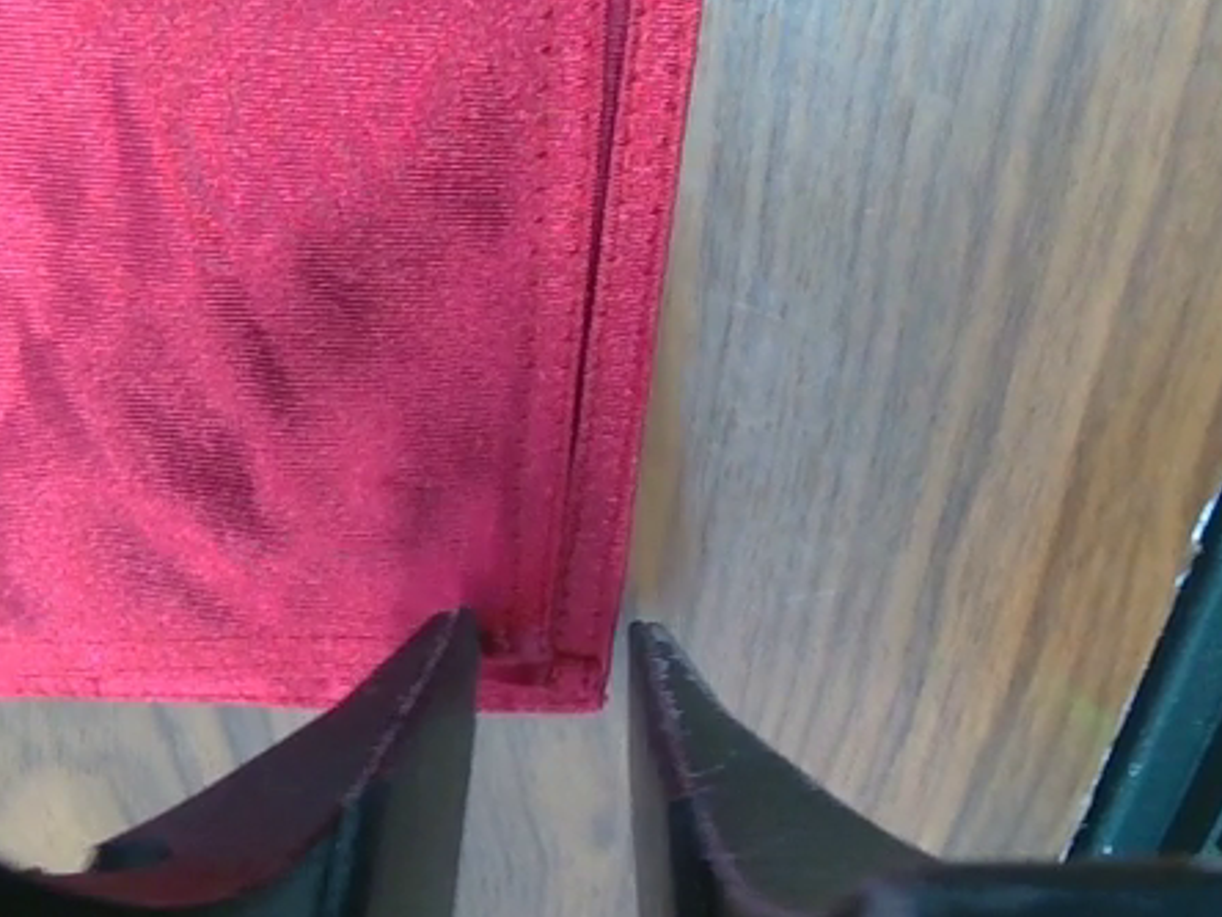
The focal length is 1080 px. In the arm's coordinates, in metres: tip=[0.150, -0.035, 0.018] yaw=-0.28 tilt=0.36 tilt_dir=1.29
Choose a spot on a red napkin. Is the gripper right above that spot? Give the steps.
Red napkin: pixel (196, 152)
Where the gripper would land: (552, 610)
Offset right in the image ≈ -0.040 m
Offset up in the image ≈ 0.064 m
Image right, in the arm's axes = (cos(yaw), sin(yaw)) = (cos(-0.28), sin(-0.28)) = (0.961, -0.276)
Image up, in the arm's axes = (-sin(yaw), cos(yaw)) = (0.276, 0.961)
Move = offset right · image right + offset up · image up = -0.040 · (0.961, -0.276) + 0.064 · (0.276, 0.961) = (-0.021, 0.073) m
Target = tip + move = (0.150, -0.035) + (-0.021, 0.073) = (0.129, 0.038) m
Length of the move = √((-0.021)² + 0.073²) = 0.076 m
Lined up (within 0.02 m)? 0.076 ≥ 0.02, so no
